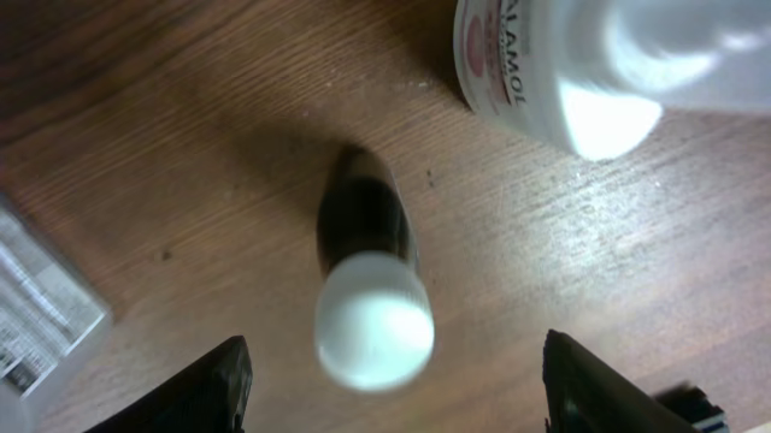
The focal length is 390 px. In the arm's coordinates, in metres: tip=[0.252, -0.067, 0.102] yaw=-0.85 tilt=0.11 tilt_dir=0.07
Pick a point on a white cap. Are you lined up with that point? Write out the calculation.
White cap: pixel (374, 310)
Going straight down, the gripper lands at: (381, 358)
Gap right in the picture ≈ -0.001 m
Gap up in the picture ≈ 0.012 m
Picture right, in the arm's axes = (cos(yaw), sin(yaw)) = (cos(-0.85), sin(-0.85)) = (0.660, -0.751)
Picture up, in the arm's axes = (-sin(yaw), cos(yaw)) = (0.751, 0.660)
Move = gap right · picture right + gap up · picture up = -0.001 · (0.660, -0.751) + 0.012 · (0.751, 0.660) = (0.008, 0.009) m
Target = tip + move = (0.252, -0.067) + (0.008, 0.009) = (0.260, -0.058) m
Distance to move = √(0.008² + 0.009²) = 0.012 m
Lined up (within 0.02 m)? 0.012 < 0.02, so yes
